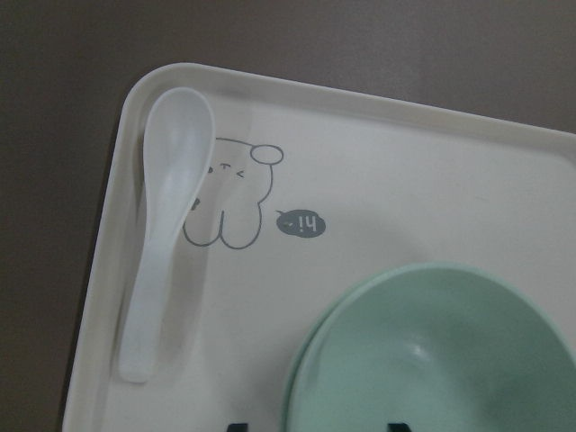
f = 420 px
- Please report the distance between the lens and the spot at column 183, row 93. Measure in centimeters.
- Its depth is about 21.6 centimeters.
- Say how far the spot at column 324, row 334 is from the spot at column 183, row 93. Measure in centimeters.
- About 14.1 centimeters, straight-line.
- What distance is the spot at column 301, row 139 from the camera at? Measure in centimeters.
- Roughly 24.9 centimeters from the viewpoint.
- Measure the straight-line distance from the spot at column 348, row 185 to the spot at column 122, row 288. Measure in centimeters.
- 13.7 centimeters
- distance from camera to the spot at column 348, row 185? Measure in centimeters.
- The camera is 24.9 centimeters from the spot at column 348, row 185.
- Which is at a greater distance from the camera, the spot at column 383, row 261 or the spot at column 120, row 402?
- The spot at column 383, row 261, it's more distant.
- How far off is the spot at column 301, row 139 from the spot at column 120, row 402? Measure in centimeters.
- Straight line: 17.0 centimeters.
